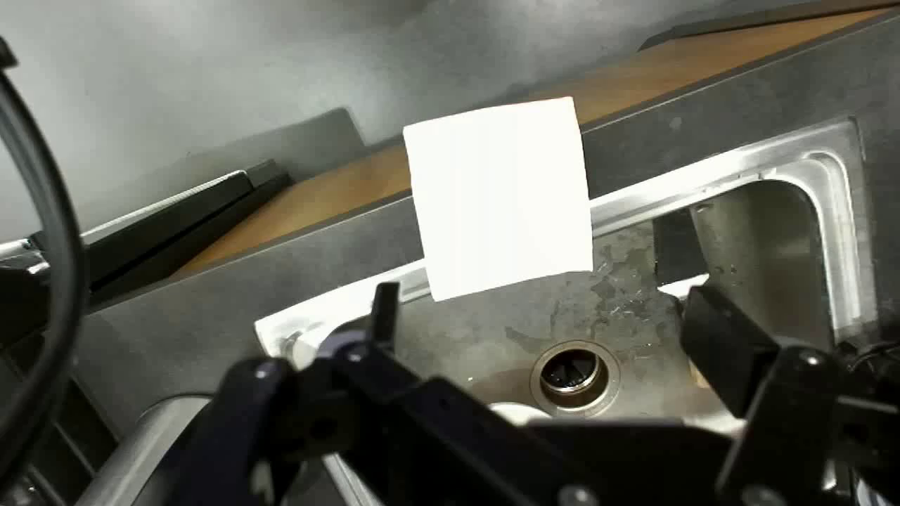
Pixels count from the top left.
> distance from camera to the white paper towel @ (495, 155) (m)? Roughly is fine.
0.43
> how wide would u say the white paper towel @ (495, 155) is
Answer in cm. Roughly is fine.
14
